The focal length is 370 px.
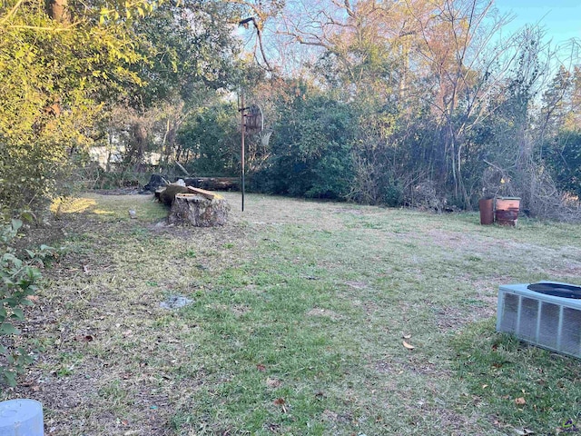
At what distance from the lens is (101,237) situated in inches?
181

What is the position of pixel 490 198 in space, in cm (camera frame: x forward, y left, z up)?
(797, -428, 42)

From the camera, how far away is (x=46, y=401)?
177cm

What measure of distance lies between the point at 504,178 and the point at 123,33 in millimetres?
8282

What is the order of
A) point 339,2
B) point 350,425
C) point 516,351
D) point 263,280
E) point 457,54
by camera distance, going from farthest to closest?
1. point 339,2
2. point 457,54
3. point 263,280
4. point 516,351
5. point 350,425

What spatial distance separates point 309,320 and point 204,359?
865 mm

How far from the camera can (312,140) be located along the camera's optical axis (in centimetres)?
1089

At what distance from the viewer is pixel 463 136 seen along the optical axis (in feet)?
30.6

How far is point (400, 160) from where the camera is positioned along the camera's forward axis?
400 inches

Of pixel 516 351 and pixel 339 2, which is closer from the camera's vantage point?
pixel 516 351

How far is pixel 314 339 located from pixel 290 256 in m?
2.07

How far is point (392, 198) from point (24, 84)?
330 inches

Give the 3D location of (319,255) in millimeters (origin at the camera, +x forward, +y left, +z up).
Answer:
(4605, -353, -466)

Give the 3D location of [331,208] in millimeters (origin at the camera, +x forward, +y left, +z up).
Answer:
(9266, -1027, 237)

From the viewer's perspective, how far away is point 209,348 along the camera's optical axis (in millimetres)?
2316

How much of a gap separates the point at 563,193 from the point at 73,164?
31.1 ft

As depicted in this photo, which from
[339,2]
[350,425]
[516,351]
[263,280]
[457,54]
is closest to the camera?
[350,425]

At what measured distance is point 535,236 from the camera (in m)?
6.22

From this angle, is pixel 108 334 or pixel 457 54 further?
pixel 457 54

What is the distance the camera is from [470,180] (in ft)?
30.7

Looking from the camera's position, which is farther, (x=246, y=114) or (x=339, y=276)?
(x=246, y=114)

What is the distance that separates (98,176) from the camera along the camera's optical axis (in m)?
10.5

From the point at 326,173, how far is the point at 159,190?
4851mm
